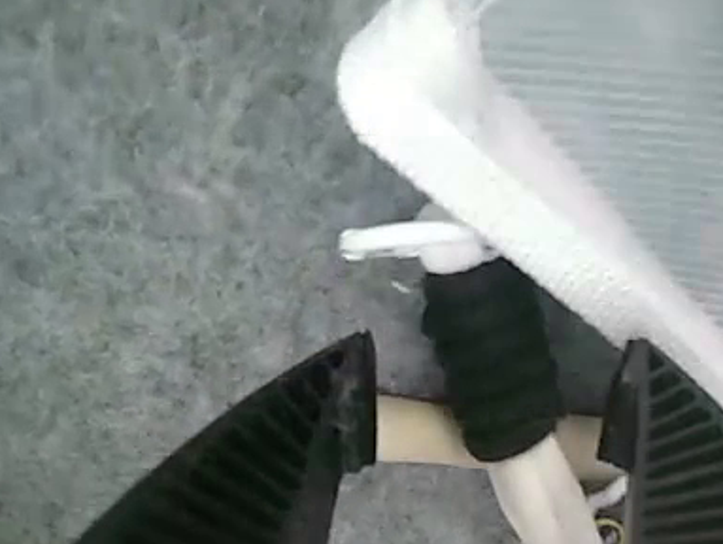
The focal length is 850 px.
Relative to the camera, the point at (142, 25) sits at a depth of 13.1 cm.
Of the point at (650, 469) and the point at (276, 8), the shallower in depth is the point at (650, 469).
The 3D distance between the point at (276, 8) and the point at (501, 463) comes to 8.1 cm.
